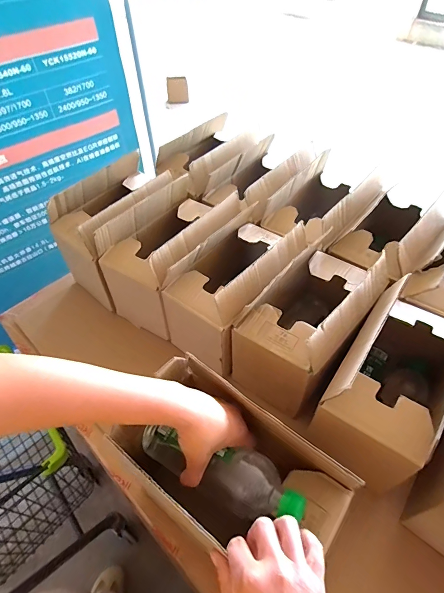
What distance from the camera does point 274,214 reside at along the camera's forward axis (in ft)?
2.243

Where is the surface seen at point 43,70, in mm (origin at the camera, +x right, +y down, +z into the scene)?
(-390, -493, 776)

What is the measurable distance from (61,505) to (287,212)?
811 millimetres

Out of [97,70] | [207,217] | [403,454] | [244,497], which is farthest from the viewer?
[97,70]

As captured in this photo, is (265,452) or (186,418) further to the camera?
(265,452)

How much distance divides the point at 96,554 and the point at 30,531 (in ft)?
1.354

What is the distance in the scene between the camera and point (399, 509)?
50.8 cm

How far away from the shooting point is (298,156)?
2.288 ft

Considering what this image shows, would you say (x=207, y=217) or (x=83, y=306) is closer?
(x=207, y=217)

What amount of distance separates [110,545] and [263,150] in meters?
1.206

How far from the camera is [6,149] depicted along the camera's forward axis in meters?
0.823

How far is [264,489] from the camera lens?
0.366m

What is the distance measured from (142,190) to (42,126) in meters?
0.410

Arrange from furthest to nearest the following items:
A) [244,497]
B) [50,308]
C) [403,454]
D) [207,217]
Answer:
1. [50,308]
2. [207,217]
3. [403,454]
4. [244,497]

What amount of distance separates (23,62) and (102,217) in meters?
0.454

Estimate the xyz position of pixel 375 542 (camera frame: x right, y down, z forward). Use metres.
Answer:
(0.220, 0.350, 0.508)

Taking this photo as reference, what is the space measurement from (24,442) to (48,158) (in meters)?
0.716

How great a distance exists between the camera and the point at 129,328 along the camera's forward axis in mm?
769

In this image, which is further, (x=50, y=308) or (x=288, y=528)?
(x=50, y=308)

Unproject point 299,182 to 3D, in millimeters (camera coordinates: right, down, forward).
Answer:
(152, -224, 696)

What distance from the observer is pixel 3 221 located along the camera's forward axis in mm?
912

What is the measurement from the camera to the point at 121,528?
41.31 inches

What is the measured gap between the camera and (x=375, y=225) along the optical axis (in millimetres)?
690
